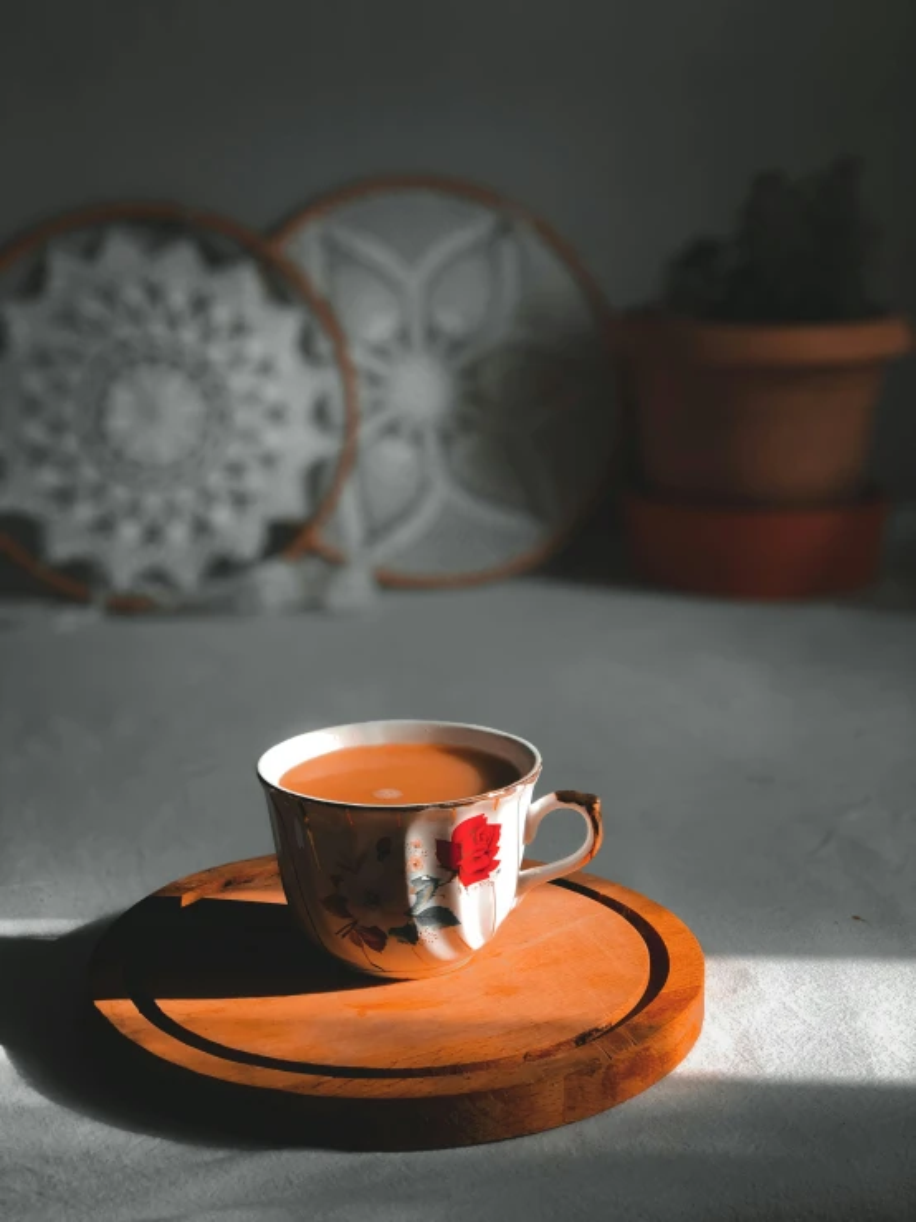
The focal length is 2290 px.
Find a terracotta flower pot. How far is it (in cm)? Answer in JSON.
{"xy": [756, 407], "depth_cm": 128.2}
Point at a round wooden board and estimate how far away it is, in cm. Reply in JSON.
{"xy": [409, 1040], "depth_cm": 67.8}
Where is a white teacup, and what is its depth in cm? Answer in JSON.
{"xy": [414, 854], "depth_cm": 69.0}
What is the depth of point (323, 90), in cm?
136.2
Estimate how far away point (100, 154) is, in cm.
134.5
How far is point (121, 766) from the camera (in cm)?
96.7
